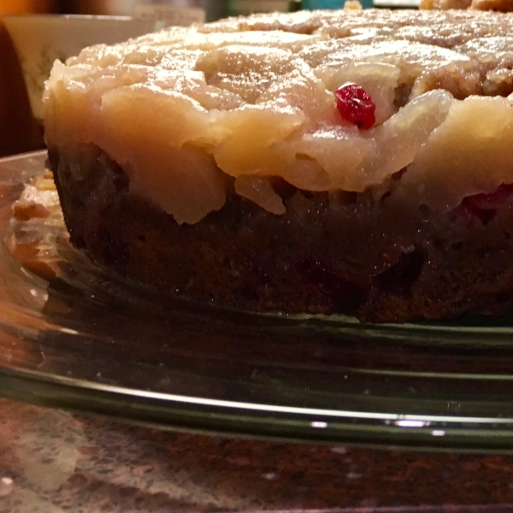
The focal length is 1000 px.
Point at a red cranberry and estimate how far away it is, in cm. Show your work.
Position in the image: (356, 106)
Endpoints: (342, 85), (371, 126)
Size in pixels = √((371 − 342)² + (126 − 85)²) = 50 px
Physical size ≈ 1.2 cm
Distance from the camera = focal length × physical size ÷ size in pixels = 1000 × 1.2 ÷ 50 = 24.0 cm
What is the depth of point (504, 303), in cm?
25.0
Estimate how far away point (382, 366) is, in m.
0.219
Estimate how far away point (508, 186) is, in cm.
23.6
